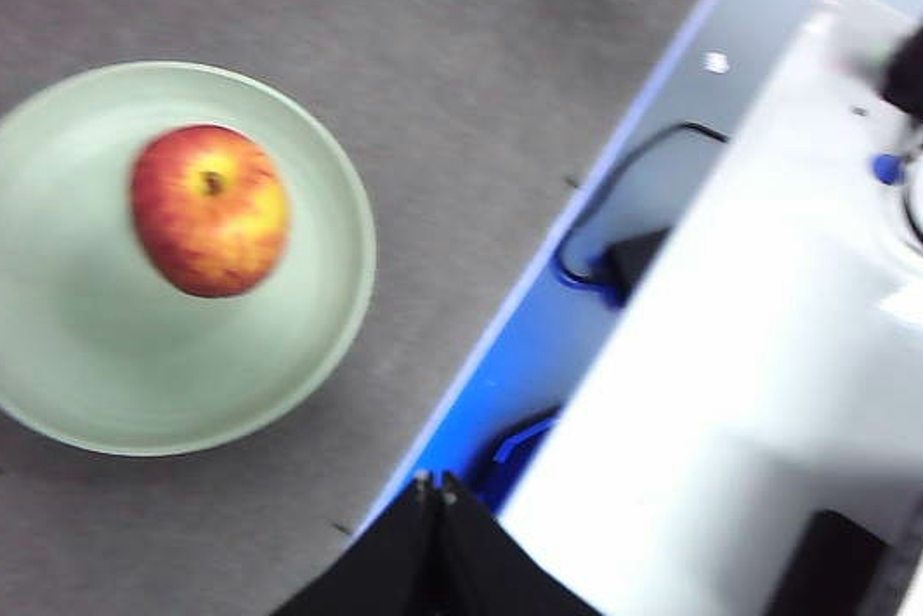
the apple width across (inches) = 2.6
